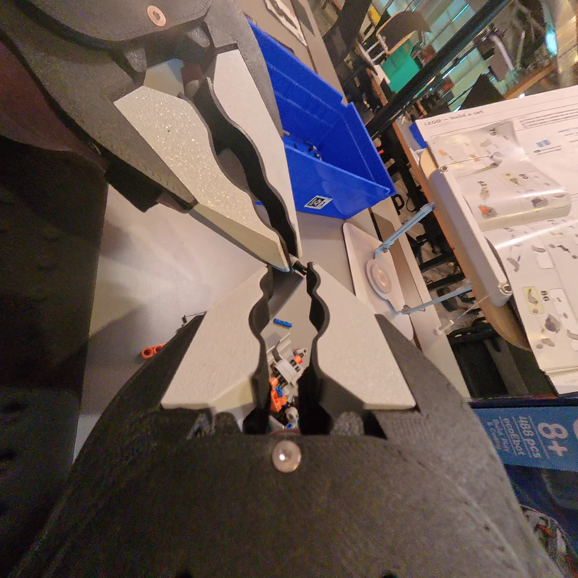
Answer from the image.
From where this photo was taken, how far away is pixel (389,212)?
[A] 681 millimetres [B] 197 millimetres [C] 366 millimetres [D] 1268 millimetres
[A]
Tell me the distance between pixel (466,264) and pixel (354,24).
[A] 1583 millimetres [B] 2588 millimetres
[B]
What depth does the camera see pixel (354,24) at?
[A] 1168 millimetres [B] 1899 millimetres [C] 718 millimetres
[B]
Pixel (247,88) and pixel (572,575): how much farther off is the second one?
[A] 125 millimetres [B] 62 millimetres [C] 31 millimetres
[A]
From the camera's point of view, is pixel (466,264) or pixel (205,92) farther away?
[A] pixel (466,264) [B] pixel (205,92)
[A]
So how far away from us is pixel (194,266) in this picture?
[A] 243 millimetres [B] 343 millimetres
[A]
